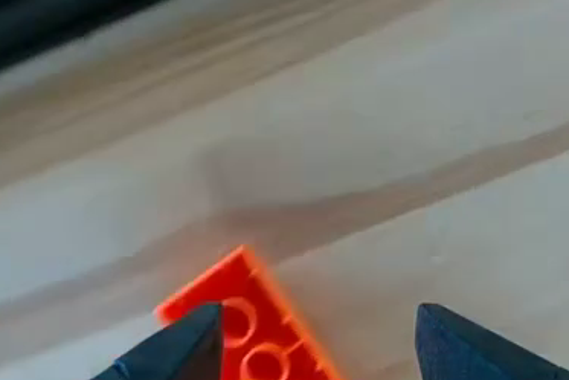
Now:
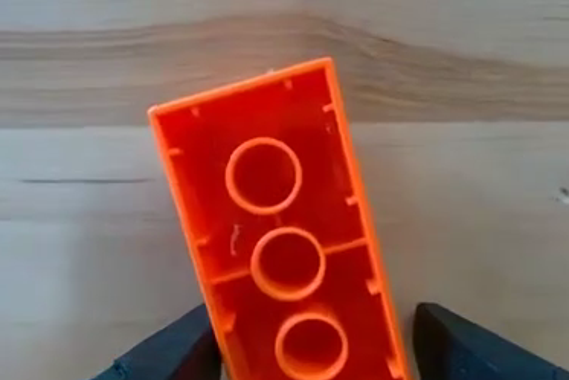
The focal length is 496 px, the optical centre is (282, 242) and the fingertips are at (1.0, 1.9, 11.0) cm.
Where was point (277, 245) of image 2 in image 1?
[253, 360]
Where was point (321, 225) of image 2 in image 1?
[279, 336]
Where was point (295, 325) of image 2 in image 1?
out of view
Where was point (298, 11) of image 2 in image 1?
[219, 212]
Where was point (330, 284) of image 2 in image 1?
[295, 372]
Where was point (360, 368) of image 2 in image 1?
out of view
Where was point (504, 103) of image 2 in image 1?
[366, 215]
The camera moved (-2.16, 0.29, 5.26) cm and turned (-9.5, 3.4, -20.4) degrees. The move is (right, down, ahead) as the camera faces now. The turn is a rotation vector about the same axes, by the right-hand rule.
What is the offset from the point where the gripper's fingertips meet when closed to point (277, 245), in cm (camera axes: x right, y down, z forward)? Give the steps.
Match in image 1: (253, 360)
Lens distortion: small
Without the rotation = (253, 360) rotated by (9.5, -3.4, 20.4) degrees = (200, 256)
Shift in x = 200 − 277 = -77 px
Pixels from centre = 200 − 282 = -82 px
Depth = (focal length × move right − pixels from centre × move ahead) / shift = (496 × (-2.16) − (-82) × 5.26) / (-77) = (-1071.36 − (-431.32)) / (-77) = -640.04 / (-77) = 8.3 cm
Right of the camera = (x − centre x) × depth / focal length = (277 − 282) × 8.3 / 496 = -0.1 cm
Down from the camera = (y − centre y) × depth / focal length = (245 − 242) × 8.3 / 496 = 0.1 cm
Offset = (right, down, depth) − fingertips = (-0.1, 0.1, 8.3) − (1.0, 1.9, 11.0) = (-1.1, -1.8, -2.7) cm
Would the fingertips close on that exact spot? no
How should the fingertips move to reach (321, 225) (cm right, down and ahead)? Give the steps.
Match in image 1: (279, 336)
Lens distortion: small
Without the rotation = (279, 336) rotated by (9.5, -3.4, 20.4) degrees = (233, 243)
Shift in x = 233 − 321 = -88 px
Pixels from centre = 233 − 282 = -49 px
Depth = (focal length × move right − pixels from centre × move ahead) / shift = (496 × (-2.16) − (-49) × 5.26) / (-88) = (-1071.36 − (-257.74)) / (-88) = -813.62 / (-88) = 9.2 cm
Right of the camera = (x − centre x) × depth / focal length = (321 − 282) × 9.2 / 496 = 0.7 cm
Down from the camera = (y − centre y) × depth / focal length = (225 − 242) × 9.2 / 496 = -0.3 cm
Offset = (right, down, depth) − fingertips = (0.7, -0.3, 9.2) − (1.0, 1.9, 11.0) = (-0.3, -2.2, -1.8) cm
Would the fingertips close on that exact spot? no
